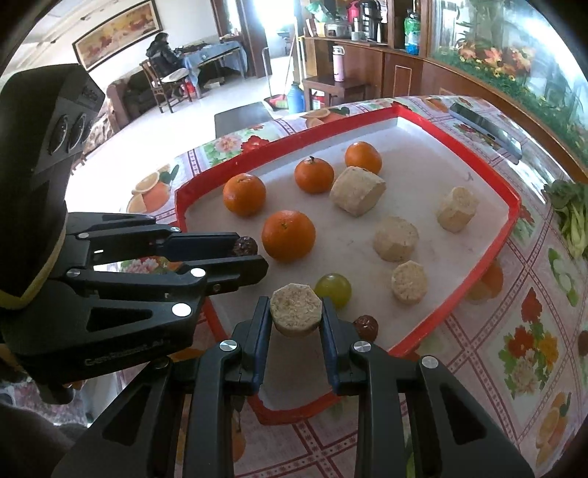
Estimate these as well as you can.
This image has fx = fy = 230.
Query: Would swinging the camera right bring the dark phone closer to the middle of the image?
Result: yes
Query: To touch the dark phone, would the camera have to travel farther than the pale round chunk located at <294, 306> is from it?
Result: yes
Query: Is the sign of range_to(the dark phone) minus range_to(the pale round chunk) positive or negative?
Result: positive
Query: To put a marker next to the pale round chunk on the side nearest the dark phone, should it go on the left or right of the pale round chunk in the photo?
Result: right
Query: Using the usual image convention with the origin at the top-left corner, which has a smaller row index: the dark phone or the pale round chunk?
Result: the dark phone
Query: Which half of a mirrored copy of this photo contains the part of the red-rimmed rectangular fruit tray located at <425, 163>, right or left?
Result: left
